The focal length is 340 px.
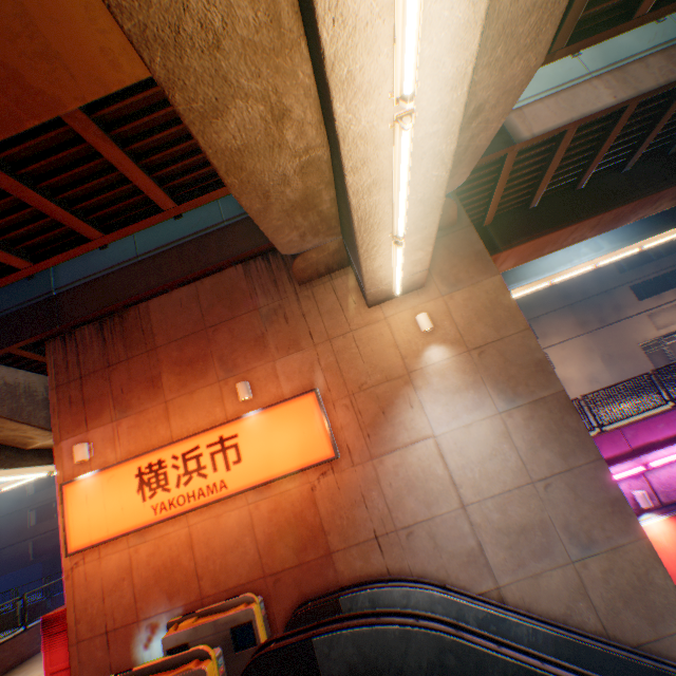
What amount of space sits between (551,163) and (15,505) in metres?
51.7

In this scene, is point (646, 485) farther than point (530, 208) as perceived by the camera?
No

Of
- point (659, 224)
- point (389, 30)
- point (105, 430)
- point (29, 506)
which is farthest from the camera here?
point (29, 506)

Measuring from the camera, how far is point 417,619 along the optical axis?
488 centimetres

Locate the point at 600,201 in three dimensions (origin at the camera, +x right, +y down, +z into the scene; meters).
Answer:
(9.39, -4.89, 12.09)

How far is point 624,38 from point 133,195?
1391 cm

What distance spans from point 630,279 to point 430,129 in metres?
38.7

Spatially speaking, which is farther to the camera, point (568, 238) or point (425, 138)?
point (568, 238)

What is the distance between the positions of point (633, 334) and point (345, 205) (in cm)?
3697

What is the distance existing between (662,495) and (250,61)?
47.8ft

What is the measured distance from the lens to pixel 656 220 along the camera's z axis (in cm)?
1705

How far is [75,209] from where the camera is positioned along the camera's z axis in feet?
22.6

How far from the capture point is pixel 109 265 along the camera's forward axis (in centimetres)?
1020

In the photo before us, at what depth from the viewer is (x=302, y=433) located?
25.6ft

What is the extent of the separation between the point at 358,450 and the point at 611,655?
540 cm

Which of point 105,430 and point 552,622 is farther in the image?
point 105,430

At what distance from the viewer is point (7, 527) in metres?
34.1

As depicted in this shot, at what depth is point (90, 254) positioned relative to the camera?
10.4m

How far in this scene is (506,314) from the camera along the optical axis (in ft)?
26.3

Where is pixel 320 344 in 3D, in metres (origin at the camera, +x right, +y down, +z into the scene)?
(-0.44, 0.17, 8.51)

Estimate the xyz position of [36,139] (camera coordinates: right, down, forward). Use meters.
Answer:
(-4.82, -3.17, 5.40)

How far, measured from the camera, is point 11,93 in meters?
3.53

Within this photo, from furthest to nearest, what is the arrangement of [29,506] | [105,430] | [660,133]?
[29,506]
[660,133]
[105,430]
